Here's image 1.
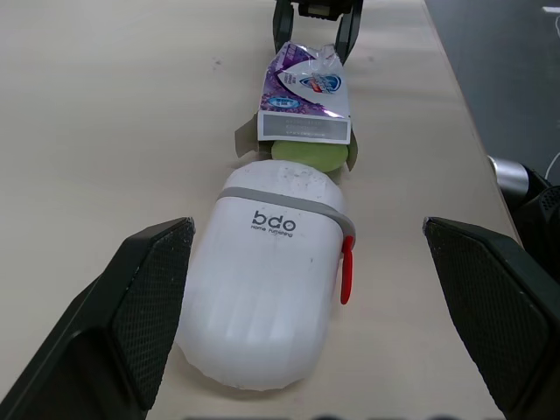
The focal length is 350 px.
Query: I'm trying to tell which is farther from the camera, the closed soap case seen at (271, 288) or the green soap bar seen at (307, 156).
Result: green soap bar
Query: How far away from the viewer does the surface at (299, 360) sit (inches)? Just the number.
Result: 5.1
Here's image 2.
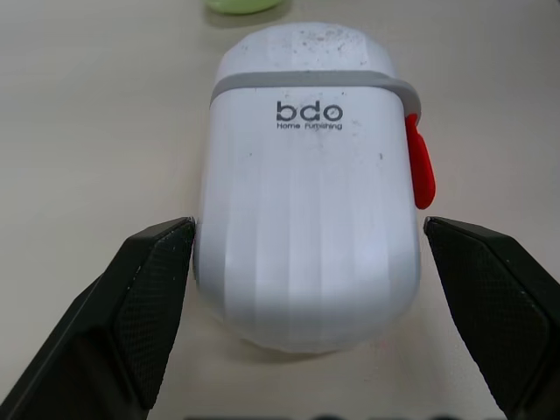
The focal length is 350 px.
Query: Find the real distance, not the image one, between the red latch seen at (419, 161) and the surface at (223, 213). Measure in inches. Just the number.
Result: 2.6
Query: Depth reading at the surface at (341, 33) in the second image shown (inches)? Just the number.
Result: 4.7
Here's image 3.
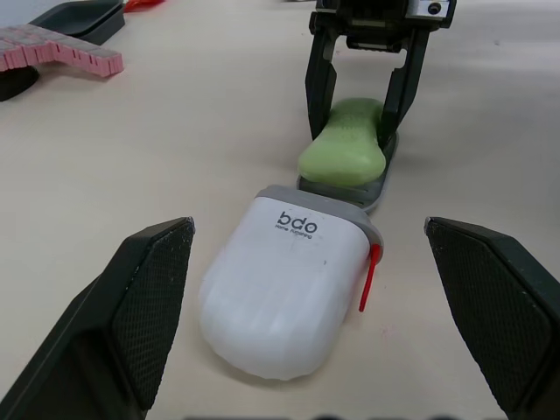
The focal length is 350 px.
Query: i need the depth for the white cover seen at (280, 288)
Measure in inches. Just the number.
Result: 5.6
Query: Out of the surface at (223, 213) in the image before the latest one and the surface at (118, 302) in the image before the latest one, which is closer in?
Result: surface at (118, 302) in the image before the latest one
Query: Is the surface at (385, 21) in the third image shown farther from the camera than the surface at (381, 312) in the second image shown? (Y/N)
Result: Y
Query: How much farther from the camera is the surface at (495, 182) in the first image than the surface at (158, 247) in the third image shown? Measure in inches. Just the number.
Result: 5.7
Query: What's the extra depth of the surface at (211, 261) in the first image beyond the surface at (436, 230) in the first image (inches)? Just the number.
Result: 1.7
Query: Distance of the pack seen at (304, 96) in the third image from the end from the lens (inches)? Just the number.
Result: 8.9
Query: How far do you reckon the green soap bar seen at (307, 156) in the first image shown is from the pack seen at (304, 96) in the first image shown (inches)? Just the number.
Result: 1.7
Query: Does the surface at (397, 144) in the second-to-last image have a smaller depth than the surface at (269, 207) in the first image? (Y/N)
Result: Y
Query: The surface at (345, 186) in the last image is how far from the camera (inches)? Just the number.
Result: 7.6
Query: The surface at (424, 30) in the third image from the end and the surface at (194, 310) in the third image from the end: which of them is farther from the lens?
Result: surface at (424, 30) in the third image from the end
